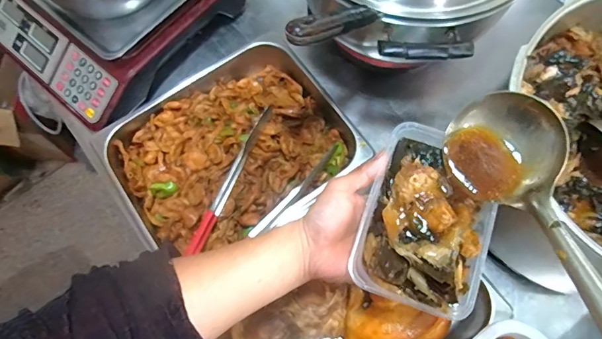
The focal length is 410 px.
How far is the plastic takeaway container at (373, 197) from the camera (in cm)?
36.9
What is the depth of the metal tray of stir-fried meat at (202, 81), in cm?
59.5
